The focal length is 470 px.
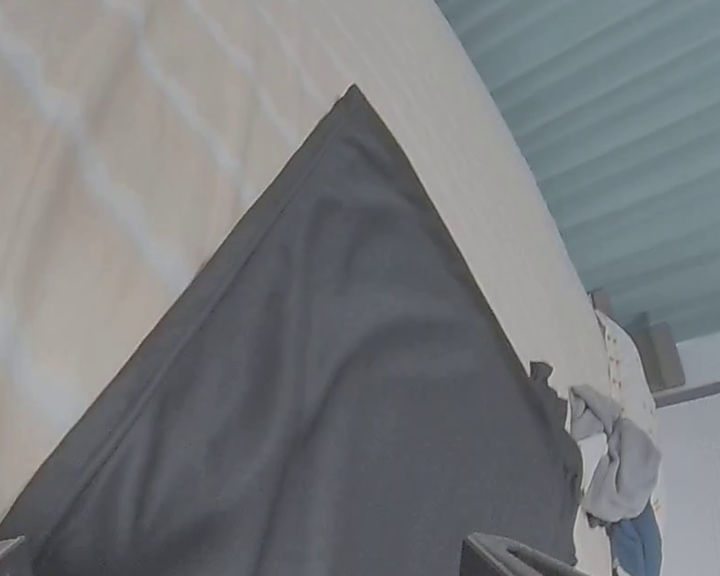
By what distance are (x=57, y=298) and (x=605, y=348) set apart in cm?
167.6

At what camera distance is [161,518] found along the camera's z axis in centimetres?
14.1

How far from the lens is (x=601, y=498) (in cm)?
67.9

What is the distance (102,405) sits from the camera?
14.0cm

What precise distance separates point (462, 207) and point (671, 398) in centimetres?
168.5

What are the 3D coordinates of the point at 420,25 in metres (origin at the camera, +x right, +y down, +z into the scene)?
(0.130, -0.490, 0.847)

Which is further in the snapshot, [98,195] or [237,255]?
[237,255]

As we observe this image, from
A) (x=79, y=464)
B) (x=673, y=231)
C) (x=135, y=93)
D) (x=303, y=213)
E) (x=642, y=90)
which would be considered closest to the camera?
(x=79, y=464)

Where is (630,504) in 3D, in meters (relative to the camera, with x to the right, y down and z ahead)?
(0.455, 0.336, 0.701)

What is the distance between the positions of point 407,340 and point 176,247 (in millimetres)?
180

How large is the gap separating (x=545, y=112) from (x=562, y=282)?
71.8cm

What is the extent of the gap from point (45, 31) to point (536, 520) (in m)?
0.575

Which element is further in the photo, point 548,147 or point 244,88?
point 548,147

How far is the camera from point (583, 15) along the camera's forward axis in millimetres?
1345

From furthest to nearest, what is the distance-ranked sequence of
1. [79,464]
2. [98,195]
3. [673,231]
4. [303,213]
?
[673,231] → [303,213] → [98,195] → [79,464]

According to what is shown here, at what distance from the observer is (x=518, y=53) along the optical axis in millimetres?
1455

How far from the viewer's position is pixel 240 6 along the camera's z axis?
315 mm

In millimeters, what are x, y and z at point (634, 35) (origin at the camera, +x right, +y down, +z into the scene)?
(885, -776, 1338)

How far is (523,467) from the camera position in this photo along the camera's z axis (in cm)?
47.0

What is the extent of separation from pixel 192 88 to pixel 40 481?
8.26 inches

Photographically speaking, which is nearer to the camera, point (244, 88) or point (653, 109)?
point (244, 88)

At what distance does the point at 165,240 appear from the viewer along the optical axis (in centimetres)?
19.0

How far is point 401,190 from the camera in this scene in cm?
39.2
